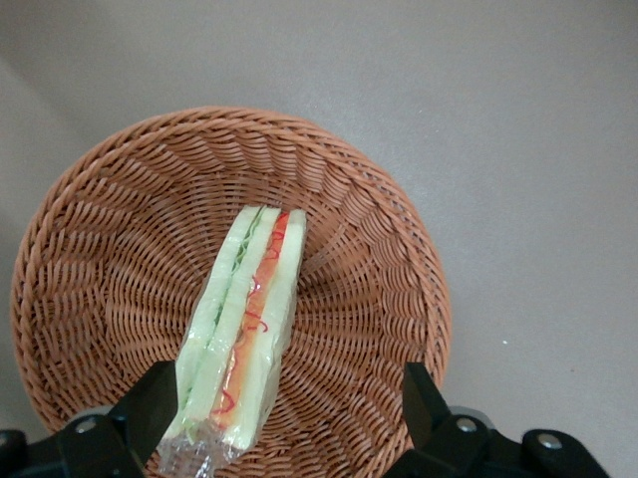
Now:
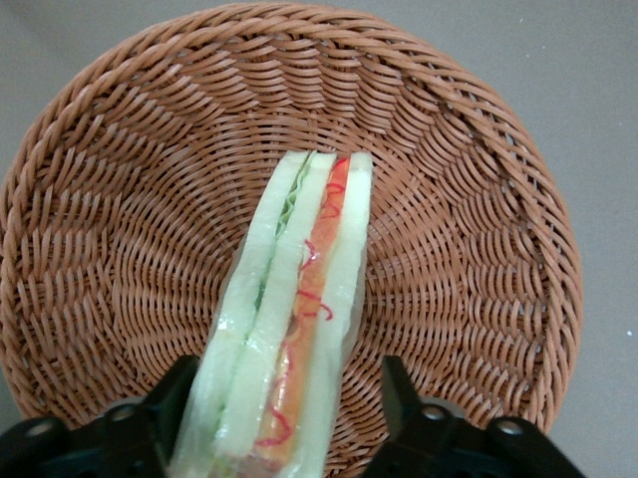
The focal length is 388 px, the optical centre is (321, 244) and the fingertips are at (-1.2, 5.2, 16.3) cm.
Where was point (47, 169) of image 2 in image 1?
[62, 217]
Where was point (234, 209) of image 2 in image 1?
[205, 246]
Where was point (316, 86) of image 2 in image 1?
[266, 159]
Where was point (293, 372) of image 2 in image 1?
[238, 366]
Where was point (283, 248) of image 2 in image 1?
[236, 281]
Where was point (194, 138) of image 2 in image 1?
[175, 191]
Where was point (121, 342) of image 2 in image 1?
[111, 348]
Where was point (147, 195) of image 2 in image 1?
[136, 233]
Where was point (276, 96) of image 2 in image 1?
[237, 163]
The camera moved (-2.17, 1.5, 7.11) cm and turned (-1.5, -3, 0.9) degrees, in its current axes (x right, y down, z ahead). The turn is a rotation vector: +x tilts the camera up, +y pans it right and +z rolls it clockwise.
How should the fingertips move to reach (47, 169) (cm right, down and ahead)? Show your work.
Match in image 1: (62, 217)
Lens distortion: small
Without the rotation = (62, 217) rotated by (1.5, 3, -0.9) degrees = (89, 212)
Shift in y = 212 - 169 = 43 px
Pixels from centre = 212 - 244 = -32 px
Depth = (focal length * move down - pixels from centre * move ahead) / shift = (388 * 1.5 - (-32) * 7.11) / 43 = (582 - (-227.52)) / 43 = 809.52 / 43 = 18.8 cm
Right of the camera = (x - centre x) * depth / focal length = (47 - 321) * 18.8 / 388 = -13.3 cm
Down from the camera = (y - centre y) * depth / focal length = (169 - 244) * 18.8 / 388 = -3.6 cm
From the fingertips = (right, down, depth) - fingertips = (-13.3, -3.6, 18.8) - (-1.2, 5.2, 16.3) = (-12.1, -8.8, 2.5) cm
Between the fingers? no
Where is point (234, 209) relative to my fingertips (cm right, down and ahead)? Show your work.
Match in image 1: (205, 246)
Lens distortion: small
Without the rotation = (205, 246) rotated by (1.5, 3, -0.9) degrees = (227, 238)
Shift in y = 238 - 209 = 29 px
Pixels from centre = 238 - 244 = -6 px
Depth = (focal length * move down - pixels from centre * move ahead) / shift = (388 * 1.5 - (-6) * 7.11) / 29 = (582 - (-42.66)) / 29 = 624.66 / 29 = 21.5 cm
Right of the camera = (x - centre x) * depth / focal length = (234 - 321) * 21.5 / 388 = -4.8 cm
Down from the camera = (y - centre y) * depth / focal length = (209 - 244) * 21.5 / 388 = -1.9 cm
From the fingertips = (right, down, depth) - fingertips = (-4.8, -1.9, 21.5) - (-1.2, 5.2, 16.3) = (-3.6, -7.1, 5.2) cm
Between the fingers? no
